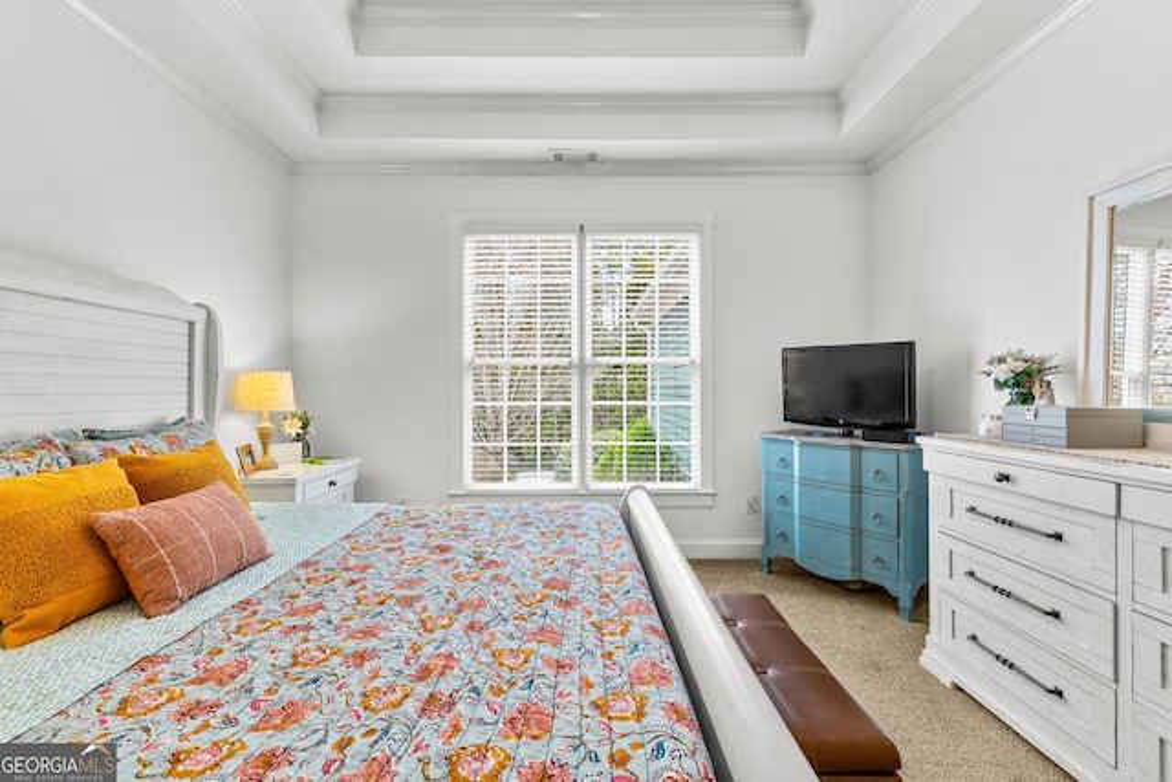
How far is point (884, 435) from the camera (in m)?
3.04
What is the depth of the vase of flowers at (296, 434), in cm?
332.1
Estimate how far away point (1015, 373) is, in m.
2.28
